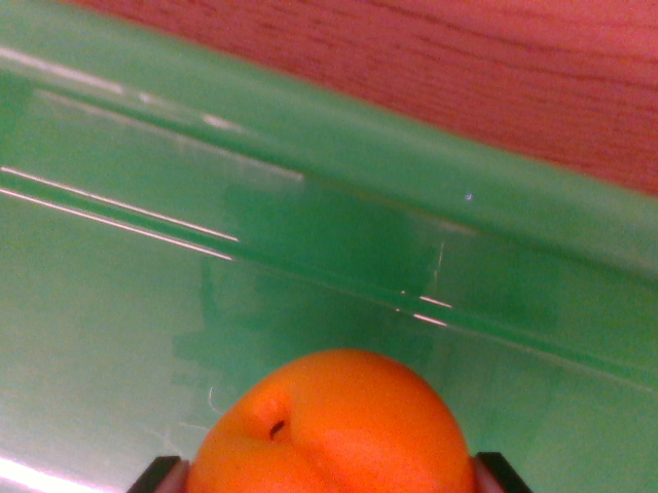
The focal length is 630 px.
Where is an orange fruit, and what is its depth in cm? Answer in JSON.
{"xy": [343, 420], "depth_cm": 12.5}
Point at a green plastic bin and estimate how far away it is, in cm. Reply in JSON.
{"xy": [216, 220], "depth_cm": 21.0}
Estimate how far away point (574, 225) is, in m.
0.09
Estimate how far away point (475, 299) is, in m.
0.22
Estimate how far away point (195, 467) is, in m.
0.13
